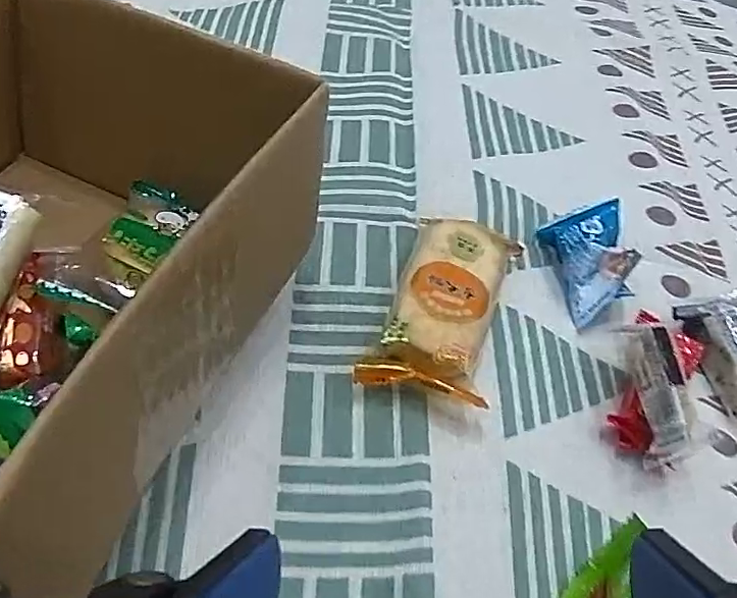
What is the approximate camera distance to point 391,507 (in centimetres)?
25.8

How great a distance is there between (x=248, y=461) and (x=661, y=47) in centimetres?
42.8

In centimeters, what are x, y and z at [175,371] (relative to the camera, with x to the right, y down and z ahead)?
(-5.6, 2.0, 21.3)

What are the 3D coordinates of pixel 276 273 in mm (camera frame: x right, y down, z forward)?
(-33, -9, 270)

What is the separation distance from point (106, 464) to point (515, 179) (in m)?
0.27

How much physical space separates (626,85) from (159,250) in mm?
340

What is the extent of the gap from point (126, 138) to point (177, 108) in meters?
0.03

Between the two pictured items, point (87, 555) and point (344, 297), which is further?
point (344, 297)

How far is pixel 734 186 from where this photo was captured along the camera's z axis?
432 millimetres

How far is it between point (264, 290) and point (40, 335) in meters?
0.08

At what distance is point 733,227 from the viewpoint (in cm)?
40.3

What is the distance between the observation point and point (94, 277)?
25.7cm

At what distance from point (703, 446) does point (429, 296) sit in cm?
13.6

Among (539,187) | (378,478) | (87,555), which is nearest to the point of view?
(87,555)

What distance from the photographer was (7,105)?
305 mm

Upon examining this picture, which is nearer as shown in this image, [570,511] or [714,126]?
[570,511]

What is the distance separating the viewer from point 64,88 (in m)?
0.29

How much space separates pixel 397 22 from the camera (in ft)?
1.56

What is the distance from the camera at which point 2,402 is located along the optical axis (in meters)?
0.21

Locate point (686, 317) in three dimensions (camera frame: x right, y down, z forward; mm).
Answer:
(151, 7, 339)

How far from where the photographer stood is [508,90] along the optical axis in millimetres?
448

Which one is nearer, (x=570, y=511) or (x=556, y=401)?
(x=570, y=511)

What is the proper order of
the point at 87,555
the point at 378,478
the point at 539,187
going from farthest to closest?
the point at 539,187
the point at 378,478
the point at 87,555
